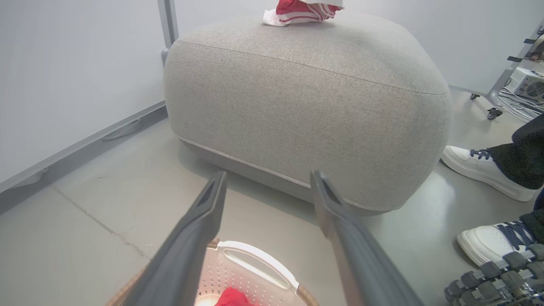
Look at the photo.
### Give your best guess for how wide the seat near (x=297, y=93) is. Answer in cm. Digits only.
36.6

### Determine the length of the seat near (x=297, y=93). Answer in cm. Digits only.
53.1

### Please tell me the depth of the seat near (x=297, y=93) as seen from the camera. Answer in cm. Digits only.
33.2

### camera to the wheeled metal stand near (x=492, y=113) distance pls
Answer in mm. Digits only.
1053

